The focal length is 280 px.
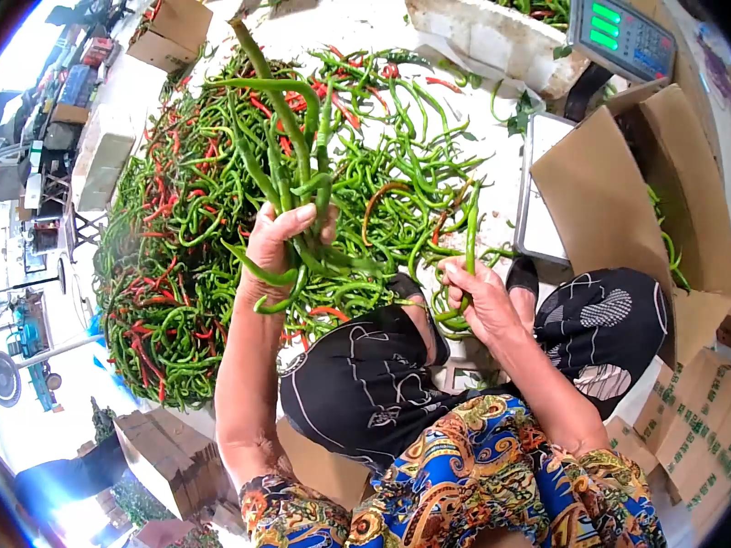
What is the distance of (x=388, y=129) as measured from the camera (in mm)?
625

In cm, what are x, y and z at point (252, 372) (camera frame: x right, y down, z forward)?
(-12.7, 10.9, 28.1)

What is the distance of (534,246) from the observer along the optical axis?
19.58 inches

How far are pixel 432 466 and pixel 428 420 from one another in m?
0.099

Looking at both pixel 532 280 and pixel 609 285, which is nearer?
pixel 609 285

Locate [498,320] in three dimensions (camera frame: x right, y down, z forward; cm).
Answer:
(15.8, 5.6, 30.4)

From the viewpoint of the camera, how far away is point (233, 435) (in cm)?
26.5

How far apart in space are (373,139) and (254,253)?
50.6 cm

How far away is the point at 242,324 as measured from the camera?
0.283 metres

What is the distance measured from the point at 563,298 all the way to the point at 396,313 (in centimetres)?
30.5

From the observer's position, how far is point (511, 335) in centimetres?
29.8

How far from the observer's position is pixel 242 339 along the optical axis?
11.08 inches

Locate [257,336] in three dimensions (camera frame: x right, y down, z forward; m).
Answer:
(-0.120, 0.069, 0.289)

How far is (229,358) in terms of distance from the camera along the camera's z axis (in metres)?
0.282

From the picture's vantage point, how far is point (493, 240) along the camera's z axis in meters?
0.604

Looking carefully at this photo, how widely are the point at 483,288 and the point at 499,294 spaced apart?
0.021m

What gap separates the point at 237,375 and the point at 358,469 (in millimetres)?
433

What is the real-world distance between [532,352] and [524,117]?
49.8 centimetres

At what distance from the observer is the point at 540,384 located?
284mm
